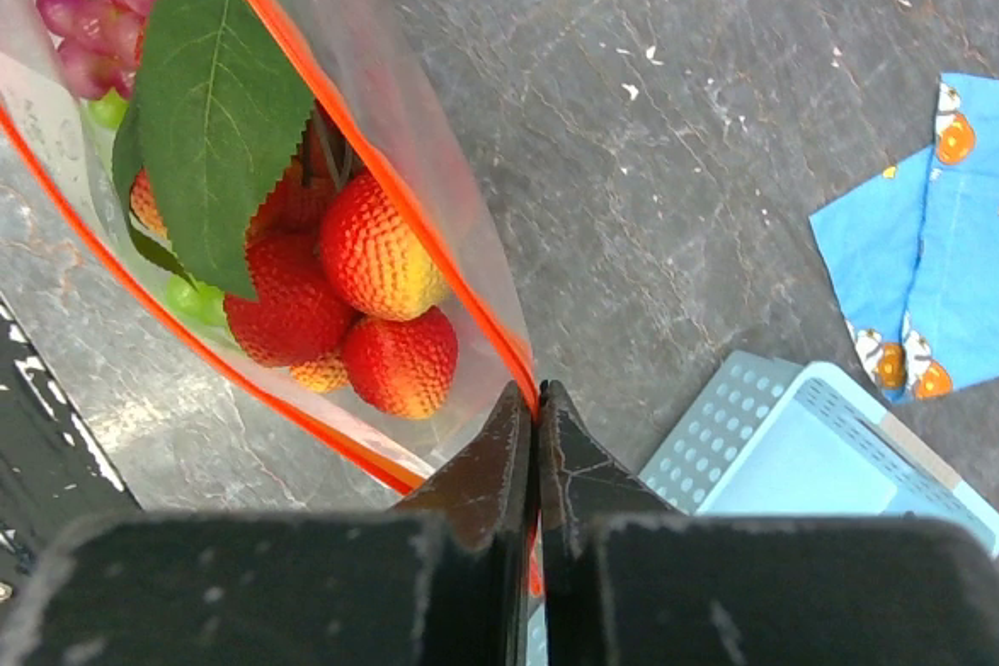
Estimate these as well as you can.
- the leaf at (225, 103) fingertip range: 93 mm
